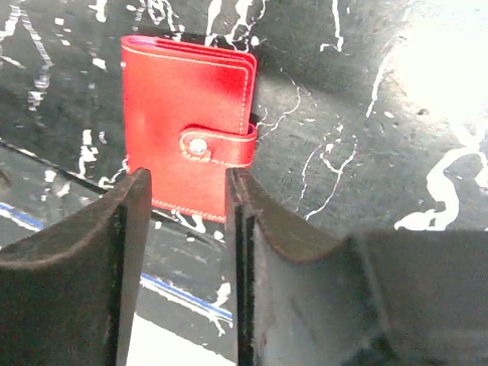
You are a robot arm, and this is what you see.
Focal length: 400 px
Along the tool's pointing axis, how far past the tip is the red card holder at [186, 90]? Approx. 6.9 centimetres
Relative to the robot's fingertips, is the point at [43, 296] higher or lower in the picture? Lower
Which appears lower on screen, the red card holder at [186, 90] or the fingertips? The fingertips
